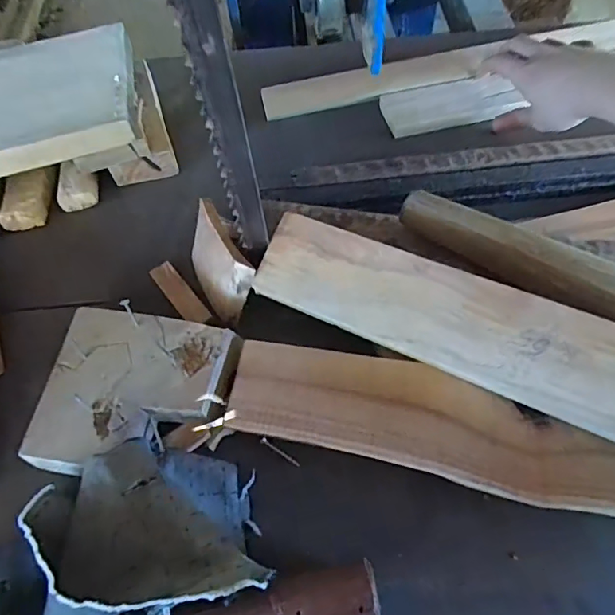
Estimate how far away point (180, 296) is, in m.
0.368
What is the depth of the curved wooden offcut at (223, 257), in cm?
35.2
